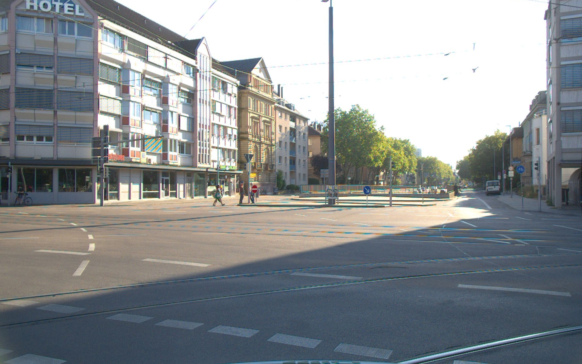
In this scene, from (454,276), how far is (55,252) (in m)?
8.38

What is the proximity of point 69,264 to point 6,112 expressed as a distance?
40.7 meters

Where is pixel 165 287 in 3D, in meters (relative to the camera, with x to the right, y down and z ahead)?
(-1.98, 1.57, 7.42)

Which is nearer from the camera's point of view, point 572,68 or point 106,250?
point 106,250

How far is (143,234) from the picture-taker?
15.2 m

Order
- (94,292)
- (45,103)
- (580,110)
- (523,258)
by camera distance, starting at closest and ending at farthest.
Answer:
(94,292)
(523,258)
(580,110)
(45,103)

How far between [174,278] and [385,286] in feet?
11.3

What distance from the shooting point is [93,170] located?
148 feet

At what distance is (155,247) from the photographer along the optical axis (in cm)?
1178

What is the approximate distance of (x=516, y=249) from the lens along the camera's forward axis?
38.4 ft

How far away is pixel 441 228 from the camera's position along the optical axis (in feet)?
58.1

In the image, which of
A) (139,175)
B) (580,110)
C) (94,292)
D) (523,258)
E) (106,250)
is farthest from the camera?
(139,175)

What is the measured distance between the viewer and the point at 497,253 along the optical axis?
36.3 feet

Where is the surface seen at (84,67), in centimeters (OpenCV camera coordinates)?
(-1917, -963, 4433)

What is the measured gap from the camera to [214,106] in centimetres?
6605

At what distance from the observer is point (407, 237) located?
1447 centimetres

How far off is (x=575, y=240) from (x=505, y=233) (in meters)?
2.06

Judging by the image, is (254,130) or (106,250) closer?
(106,250)

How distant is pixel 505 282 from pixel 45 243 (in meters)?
10.9

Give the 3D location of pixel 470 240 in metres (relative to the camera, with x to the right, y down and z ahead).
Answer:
(4.91, 1.65, 13.75)

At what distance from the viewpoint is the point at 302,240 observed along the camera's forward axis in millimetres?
13466

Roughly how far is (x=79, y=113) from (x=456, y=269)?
4207cm

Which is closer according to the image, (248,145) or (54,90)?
(54,90)
